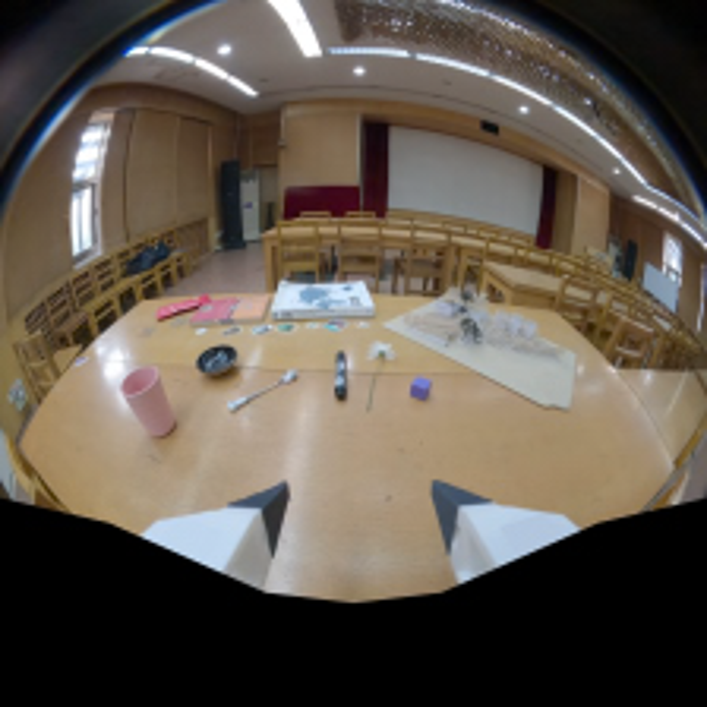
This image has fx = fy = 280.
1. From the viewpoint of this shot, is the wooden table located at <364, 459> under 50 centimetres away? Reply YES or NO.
YES
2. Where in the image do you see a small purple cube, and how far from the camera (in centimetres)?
<421, 386>, 49.0 centimetres
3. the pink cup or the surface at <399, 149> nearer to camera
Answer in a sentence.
Of the pink cup and the surface at <399, 149>, nearest the camera position is the pink cup.
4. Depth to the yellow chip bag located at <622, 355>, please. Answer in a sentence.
I can't spot any yellow chip bag.
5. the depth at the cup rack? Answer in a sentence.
I can't answer that: there isn't a cup rack in the photo.
